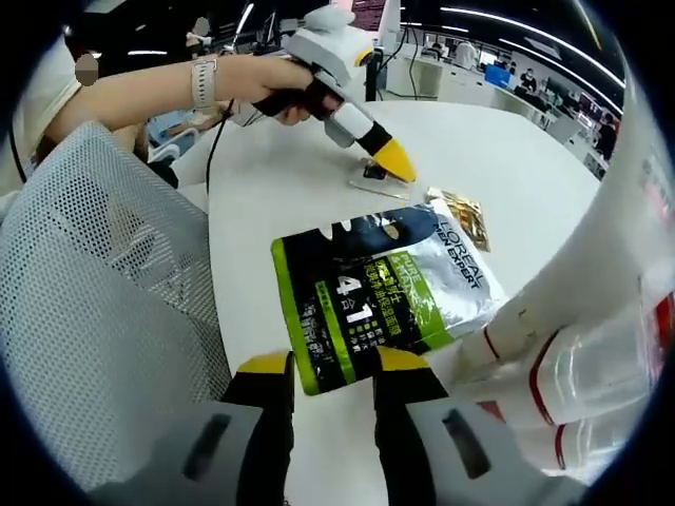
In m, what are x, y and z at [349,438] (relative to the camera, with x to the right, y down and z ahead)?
(0.009, 0.104, 0.094)

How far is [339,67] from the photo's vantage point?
0.460ft

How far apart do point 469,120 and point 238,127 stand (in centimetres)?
50.4

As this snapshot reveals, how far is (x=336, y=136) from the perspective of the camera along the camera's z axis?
180mm

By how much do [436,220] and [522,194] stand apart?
181mm

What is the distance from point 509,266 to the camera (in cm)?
15.4

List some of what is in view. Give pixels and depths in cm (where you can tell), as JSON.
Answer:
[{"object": "pouch", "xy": [385, 295], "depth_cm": 14.2}, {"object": "clear sachet", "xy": [379, 182]}]

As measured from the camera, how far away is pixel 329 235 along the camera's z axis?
0.175 metres

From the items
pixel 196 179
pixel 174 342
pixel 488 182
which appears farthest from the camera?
pixel 196 179

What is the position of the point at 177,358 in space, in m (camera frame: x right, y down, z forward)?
(-0.110, 0.074, 0.116)

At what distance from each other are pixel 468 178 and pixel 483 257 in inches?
4.90

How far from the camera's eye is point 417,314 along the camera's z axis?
13.3 cm

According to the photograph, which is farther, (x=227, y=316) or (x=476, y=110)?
(x=476, y=110)

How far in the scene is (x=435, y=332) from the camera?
12.6 cm

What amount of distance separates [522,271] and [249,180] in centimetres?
29.9

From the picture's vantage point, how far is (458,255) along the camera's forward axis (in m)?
0.159

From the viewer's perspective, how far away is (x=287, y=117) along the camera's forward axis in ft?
0.632
